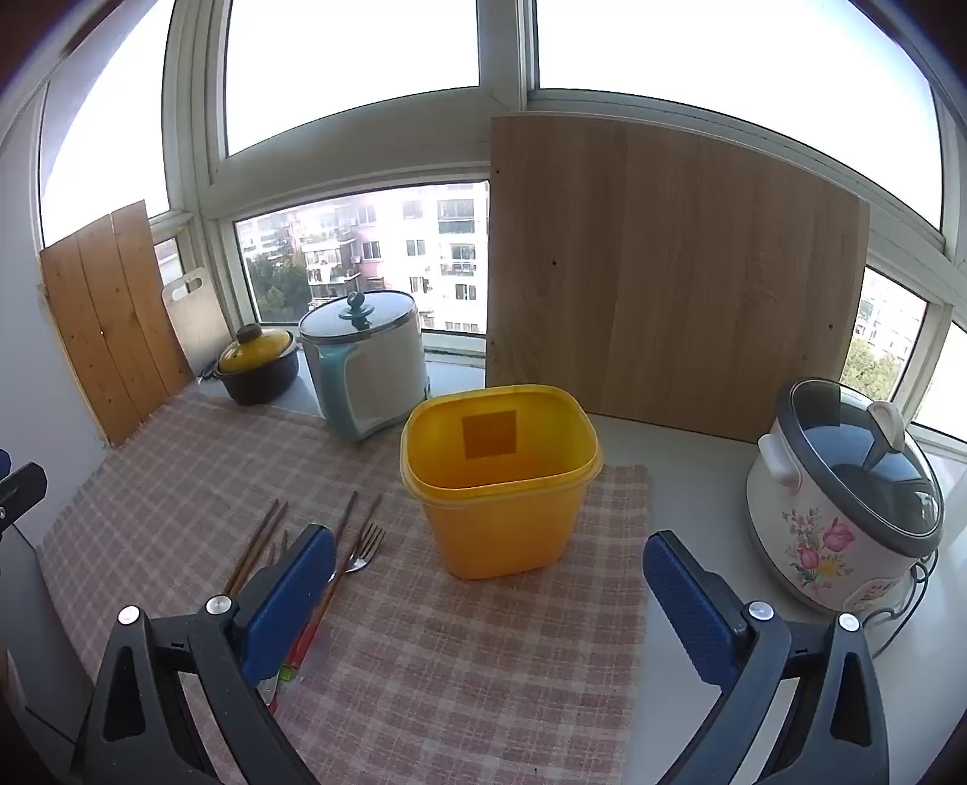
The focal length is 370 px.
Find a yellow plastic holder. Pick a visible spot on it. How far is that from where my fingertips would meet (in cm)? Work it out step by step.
Where the fingertips would meet: at (490, 522), depth ≈ 12.9 cm
Yellow plastic holder: at (498, 467), depth ≈ 37.1 cm
Forward = object depth - fingertip depth = 37.1 - 12.9 = 24.2 cm
Right of the fingertips ≈ 1.1 cm
Down from the fingertips ≈ 1.1 cm
Distance = √(forward² + right² + down²) = √(24.2² + 1.1² + 1.1²) = 24.2 cm
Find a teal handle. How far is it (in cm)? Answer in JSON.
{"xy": [333, 361], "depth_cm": 39.8}
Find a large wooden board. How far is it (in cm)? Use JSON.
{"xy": [669, 273], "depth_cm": 40.3}
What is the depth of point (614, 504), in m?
0.393
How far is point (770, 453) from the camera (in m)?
0.275
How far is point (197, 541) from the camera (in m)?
0.342
